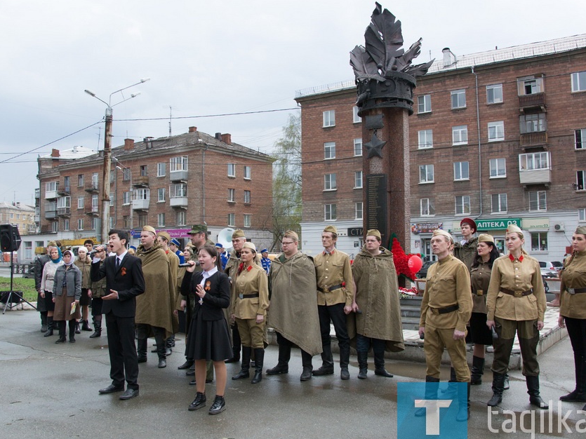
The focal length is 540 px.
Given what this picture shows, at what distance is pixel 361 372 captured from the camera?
23.5ft

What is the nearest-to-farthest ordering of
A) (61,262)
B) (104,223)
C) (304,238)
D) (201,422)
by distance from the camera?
(201,422) → (61,262) → (104,223) → (304,238)

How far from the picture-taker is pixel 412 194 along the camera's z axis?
41.5 meters

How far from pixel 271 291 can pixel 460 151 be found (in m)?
34.9

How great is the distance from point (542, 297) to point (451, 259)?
111 cm

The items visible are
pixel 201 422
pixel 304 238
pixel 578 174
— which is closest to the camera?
pixel 201 422

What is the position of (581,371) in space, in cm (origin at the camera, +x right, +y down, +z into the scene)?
(320, 168, 599)

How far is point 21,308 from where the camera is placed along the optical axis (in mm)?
15269

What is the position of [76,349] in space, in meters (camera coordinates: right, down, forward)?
(-3.82, 2.30, 9.51)

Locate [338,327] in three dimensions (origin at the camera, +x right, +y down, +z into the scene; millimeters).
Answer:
(615, 1463, 7284)

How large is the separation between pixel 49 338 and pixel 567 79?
3719cm

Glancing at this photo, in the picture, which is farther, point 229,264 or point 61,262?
point 61,262

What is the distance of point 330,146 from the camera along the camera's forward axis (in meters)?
44.6

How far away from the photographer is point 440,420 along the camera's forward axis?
5385 millimetres

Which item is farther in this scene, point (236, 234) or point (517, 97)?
point (517, 97)

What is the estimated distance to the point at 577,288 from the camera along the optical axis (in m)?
5.90

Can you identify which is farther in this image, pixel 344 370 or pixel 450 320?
pixel 344 370

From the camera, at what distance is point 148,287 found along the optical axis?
316 inches

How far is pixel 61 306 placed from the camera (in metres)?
10.2

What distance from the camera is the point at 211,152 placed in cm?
5232

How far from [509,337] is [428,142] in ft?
120

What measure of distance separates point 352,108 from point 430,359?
39.1 m

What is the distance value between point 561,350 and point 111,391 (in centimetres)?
705
